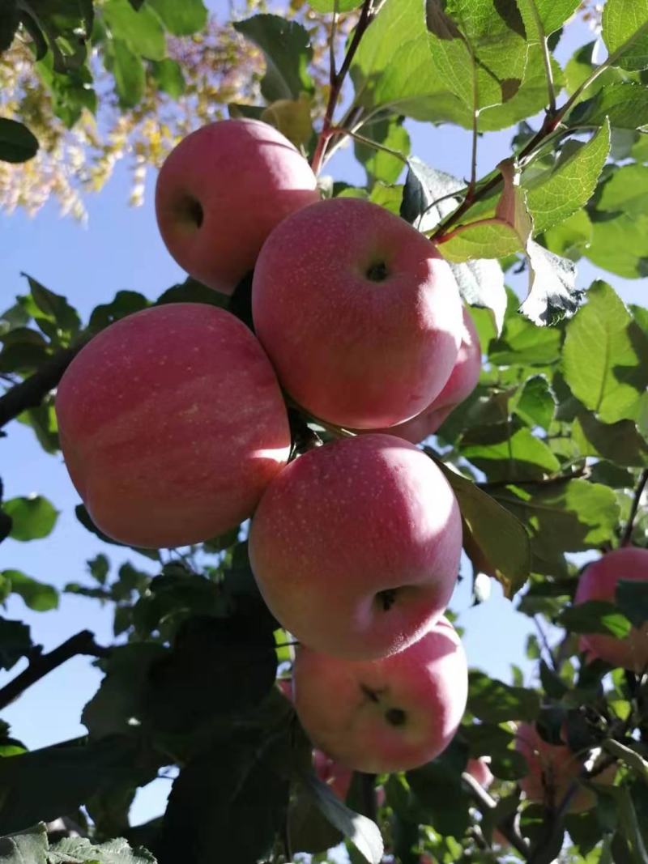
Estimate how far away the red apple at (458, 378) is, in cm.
35.3
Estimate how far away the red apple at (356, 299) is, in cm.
26.2
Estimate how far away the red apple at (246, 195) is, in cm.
32.6
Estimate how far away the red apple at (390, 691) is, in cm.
33.7
